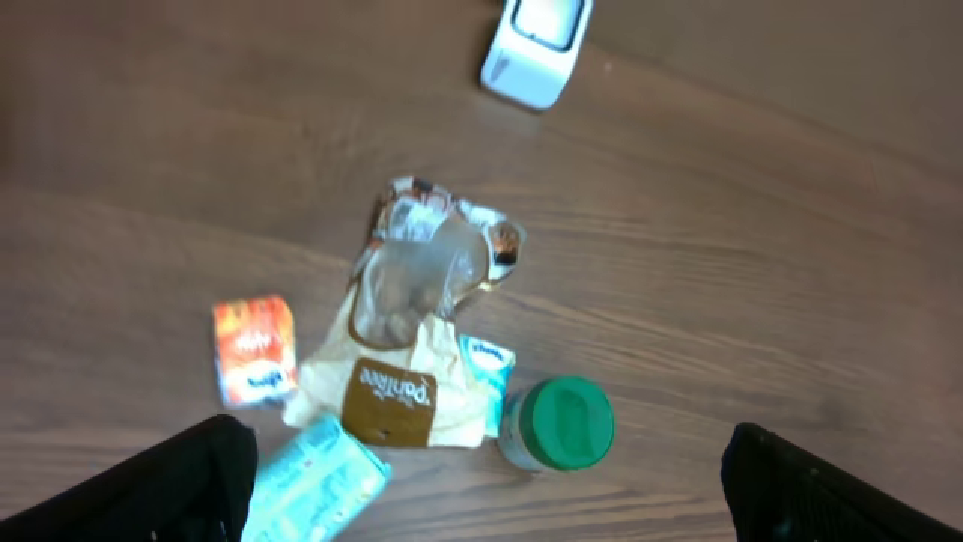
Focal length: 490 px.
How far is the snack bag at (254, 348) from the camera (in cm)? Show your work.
True size ≈ 7.7 cm
Opposite edges: (251, 299), (258, 403)
Size in the image = √((258 − 251)² + (403 − 299)²) = 104 px
Depth = focal length × true size ÷ size in the image = 490 × 7.7 ÷ 104 = 36.3 cm
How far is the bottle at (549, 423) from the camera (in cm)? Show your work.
True size ≈ 8.6 cm
Opposite edges: (501, 423), (614, 423)
Size in the image = 614 − 501 = 113 px
Depth = focal length × true size ÷ size in the image = 490 × 8.6 ÷ 113 = 37.3 cm
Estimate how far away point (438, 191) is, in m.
0.427
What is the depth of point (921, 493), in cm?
53.8
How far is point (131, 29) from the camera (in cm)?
44.5
